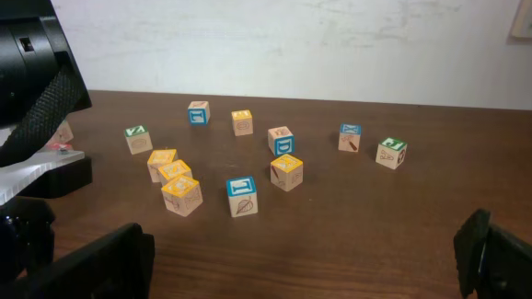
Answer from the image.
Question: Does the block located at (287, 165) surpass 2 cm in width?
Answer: yes

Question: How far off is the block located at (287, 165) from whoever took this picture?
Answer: around 36.9 cm

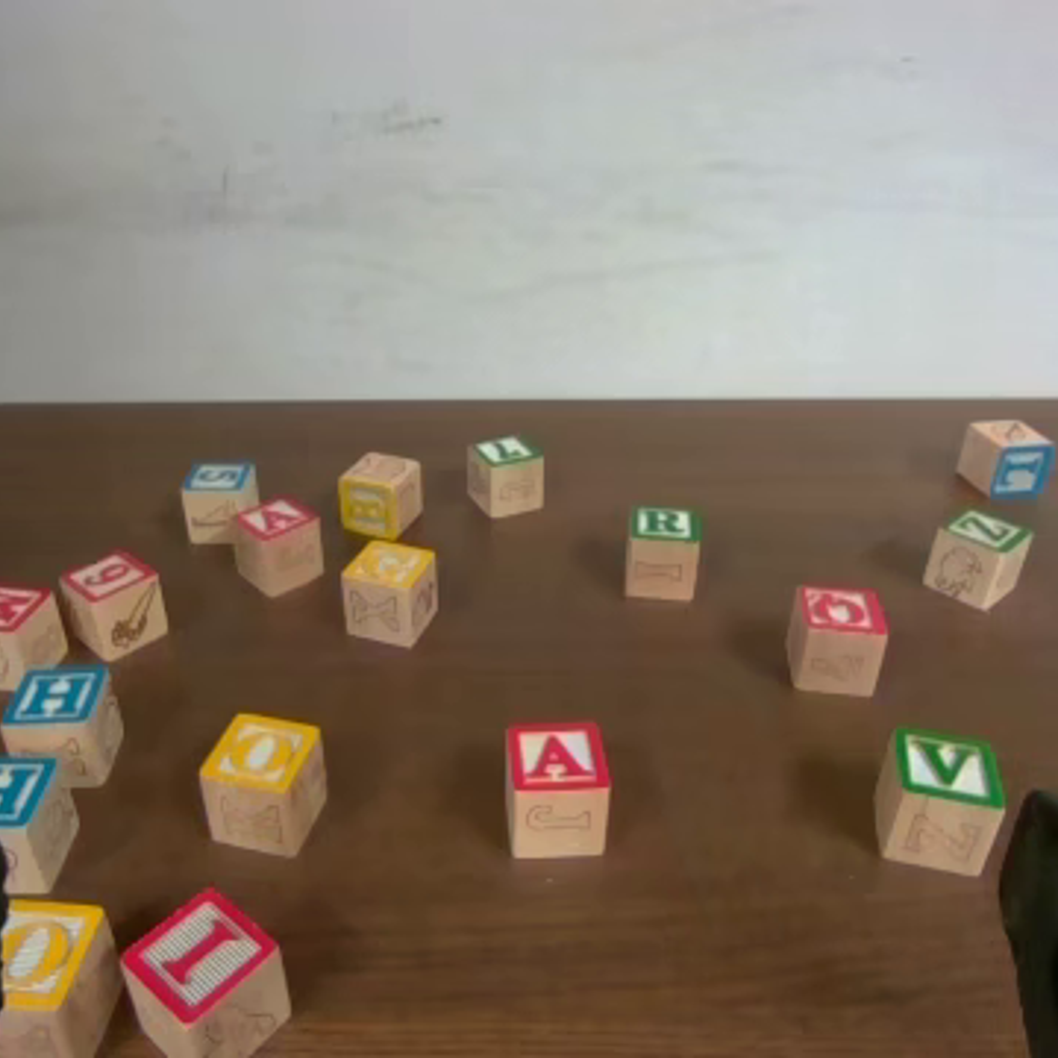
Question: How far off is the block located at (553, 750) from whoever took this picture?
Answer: around 30.5 cm

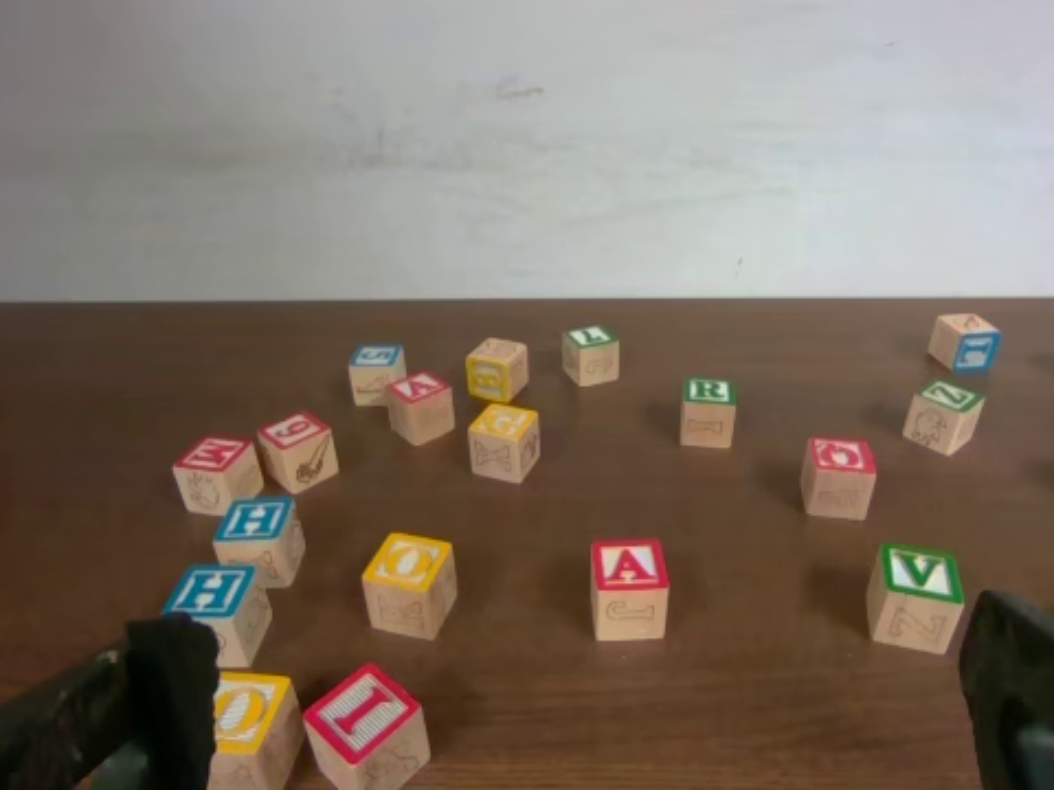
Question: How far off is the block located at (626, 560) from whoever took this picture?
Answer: around 30.5 cm

